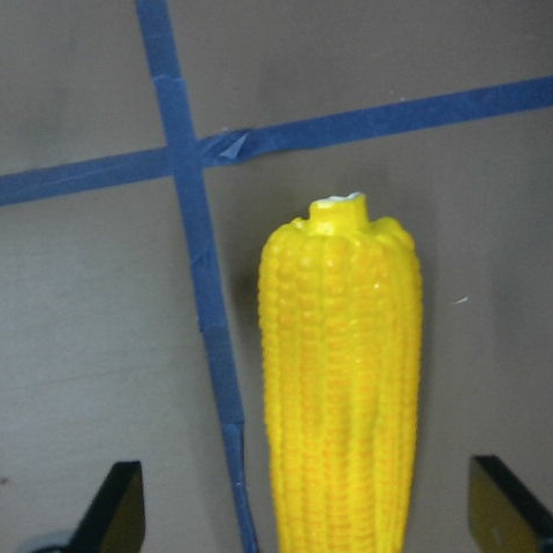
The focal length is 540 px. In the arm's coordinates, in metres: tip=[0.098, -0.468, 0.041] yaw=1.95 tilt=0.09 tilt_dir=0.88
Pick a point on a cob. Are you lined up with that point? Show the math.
Cob: pixel (341, 391)
Spot straight below the gripper: (300, 460)
Error right in the picture: about 0.012 m
Error up in the picture: about 0.024 m
Picture right, in the arm's axes = (cos(yaw), sin(yaw)) = (cos(1.95), sin(1.95)) = (-0.370, 0.929)
Picture up, in the arm's axes = (-sin(yaw), cos(yaw)) = (-0.929, -0.370)
Move = error right * picture right + error up * picture up = 0.012 * (-0.370, 0.929) + 0.024 * (-0.929, -0.370) = (-0.027, 0.002) m
Goal = tip + move = (0.098, -0.468) + (-0.027, 0.002) = (0.071, -0.466) m
Distance to move = sqrt((-0.027)^2 + 0.002^2) = 0.027 m
Lined up (within 0.02 m)? 0.027 >= 0.02, so no
